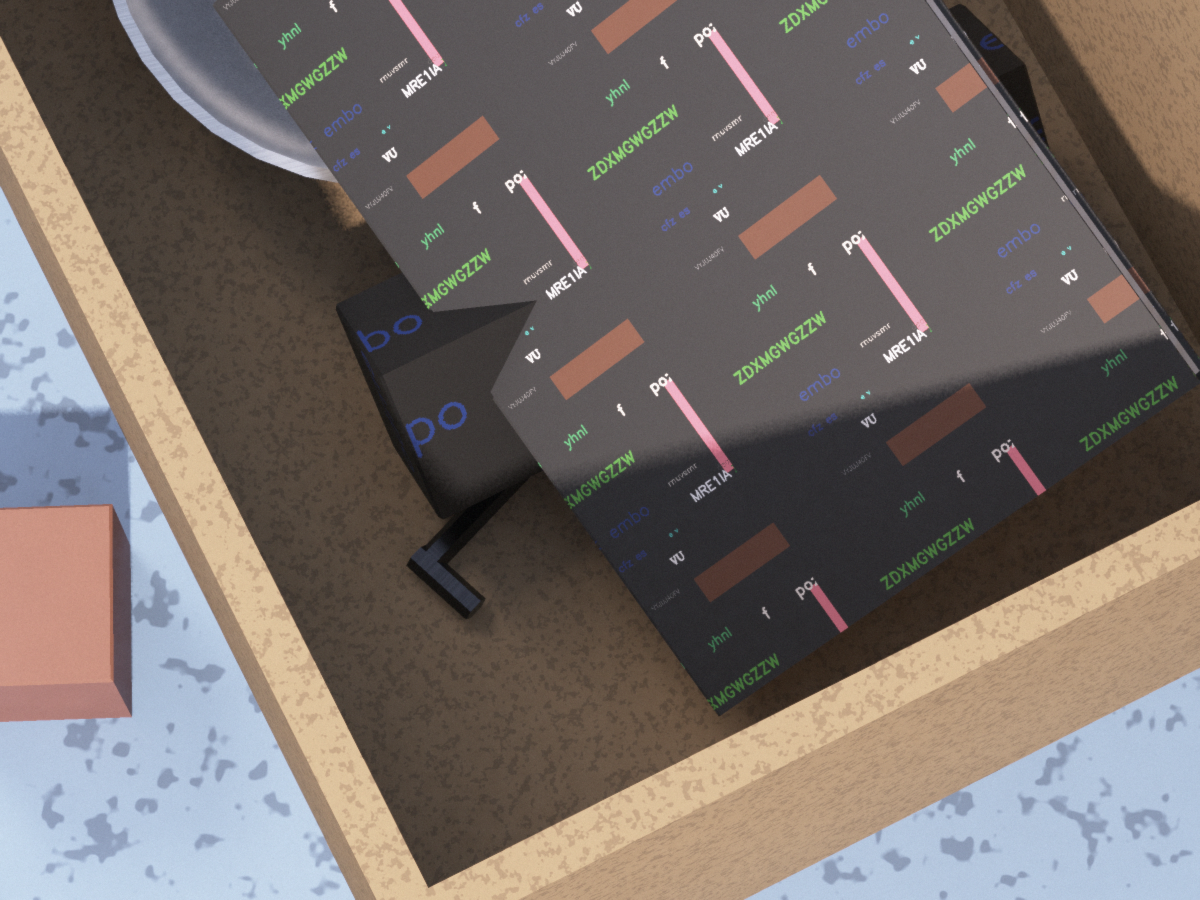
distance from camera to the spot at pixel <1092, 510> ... 40.6 inches.
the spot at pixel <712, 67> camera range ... 37.8 inches.
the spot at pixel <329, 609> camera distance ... 40.3 inches.
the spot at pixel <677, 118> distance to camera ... 38.0 inches.
